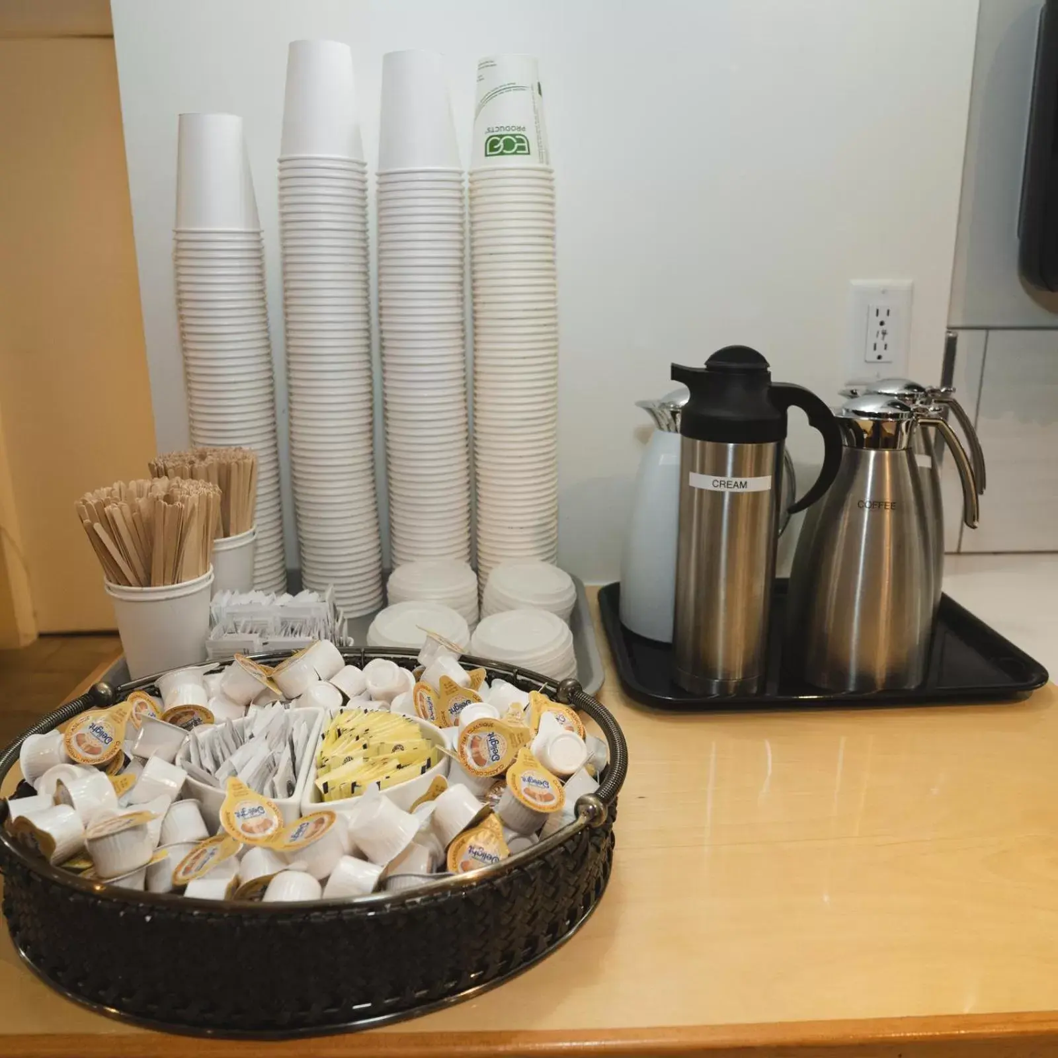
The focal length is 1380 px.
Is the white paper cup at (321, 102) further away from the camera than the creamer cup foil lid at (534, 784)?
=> Yep.
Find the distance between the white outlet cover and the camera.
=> 4.9 feet.
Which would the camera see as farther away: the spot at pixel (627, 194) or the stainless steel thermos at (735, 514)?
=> The spot at pixel (627, 194).
